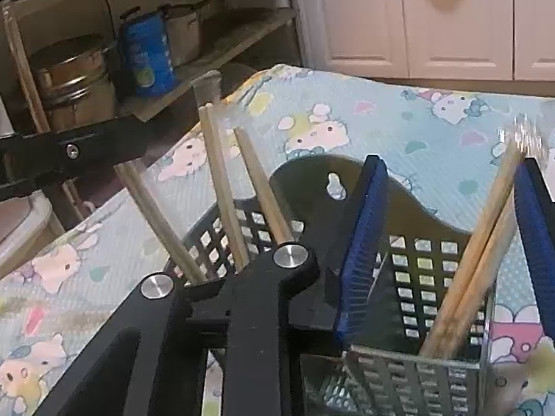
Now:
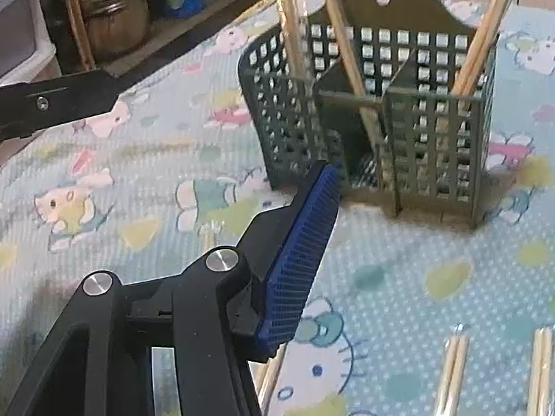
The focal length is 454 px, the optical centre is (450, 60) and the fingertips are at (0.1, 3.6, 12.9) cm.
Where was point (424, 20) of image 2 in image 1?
[395, 221]
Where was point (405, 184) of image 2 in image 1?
[389, 411]
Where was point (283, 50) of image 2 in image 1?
[220, 239]
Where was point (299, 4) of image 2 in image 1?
[231, 184]
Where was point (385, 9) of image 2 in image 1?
[341, 204]
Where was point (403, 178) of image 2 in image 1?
[386, 408]
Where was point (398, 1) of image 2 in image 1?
[356, 198]
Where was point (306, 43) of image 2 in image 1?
[249, 230]
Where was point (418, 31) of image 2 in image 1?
[389, 235]
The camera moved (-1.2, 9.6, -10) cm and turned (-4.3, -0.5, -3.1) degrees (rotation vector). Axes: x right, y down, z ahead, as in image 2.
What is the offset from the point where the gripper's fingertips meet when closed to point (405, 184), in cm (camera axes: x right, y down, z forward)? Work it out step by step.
Same point in image 1: (389, 411)
Lens distortion: too large to triangulate
Depth ≈ 31.7 cm
Right of the camera ≈ -3.2 cm
Down from the camera ≈ 9.0 cm
From the fingertips = (right, down, depth) − fingertips = (-3.2, 9.0, 31.7) − (0.1, 3.6, 12.9) = (-3.3, 5.4, 18.8) cm
Between the fingers? no
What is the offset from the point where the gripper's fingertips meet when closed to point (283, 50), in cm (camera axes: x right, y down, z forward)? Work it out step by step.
Same point in image 1: (220, 239)
Lens distortion: too large to triangulate
Depth ≈ 35.2 cm
Right of the camera ≈ -13.6 cm
Down from the camera ≈ -0.8 cm
From the fingertips = (right, down, depth) − fingertips = (-13.6, -0.8, 35.2) − (0.1, 3.6, 12.9) = (-13.7, -4.4, 22.3) cm
Between the fingers? no
